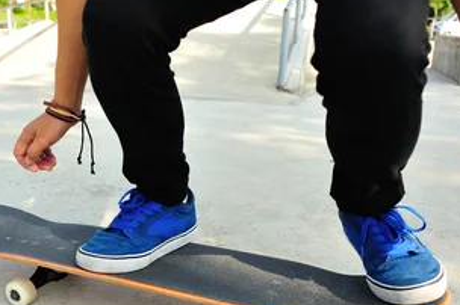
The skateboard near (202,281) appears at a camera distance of 38.0 in.
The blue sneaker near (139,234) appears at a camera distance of 39.7 in.
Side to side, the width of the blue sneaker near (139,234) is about 4.6 in.
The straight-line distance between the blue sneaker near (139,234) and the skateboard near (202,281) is 5.2 in.
